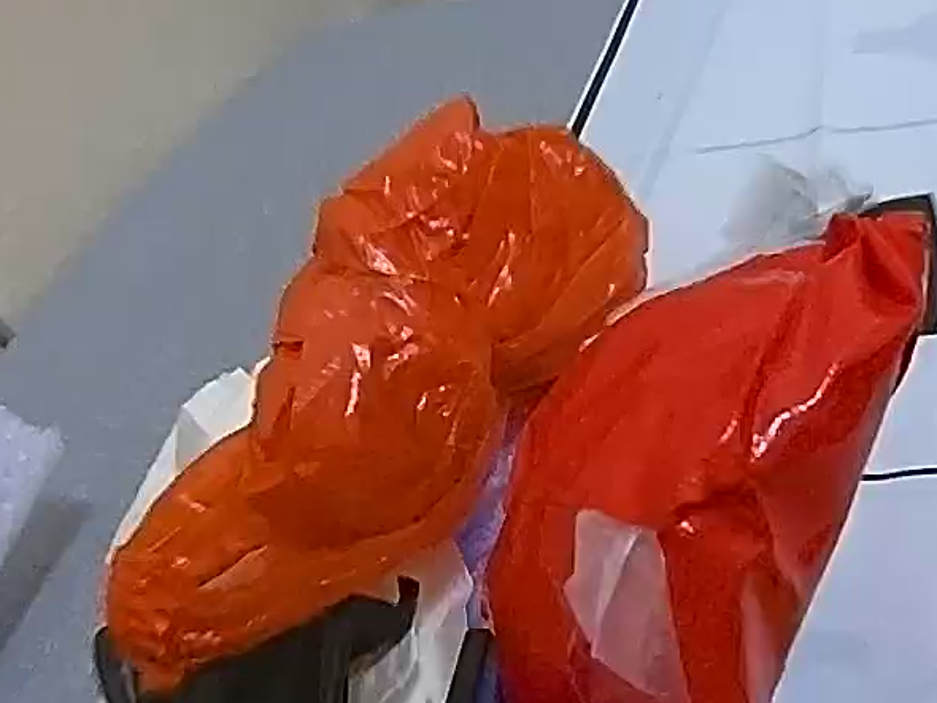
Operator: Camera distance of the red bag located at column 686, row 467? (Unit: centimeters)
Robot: 8.5 cm
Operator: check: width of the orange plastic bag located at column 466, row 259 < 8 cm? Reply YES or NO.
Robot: YES
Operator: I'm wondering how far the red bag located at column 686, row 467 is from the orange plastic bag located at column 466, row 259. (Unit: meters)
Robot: 0.106 m
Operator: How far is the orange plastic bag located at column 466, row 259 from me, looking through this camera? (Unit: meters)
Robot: 0.179 m
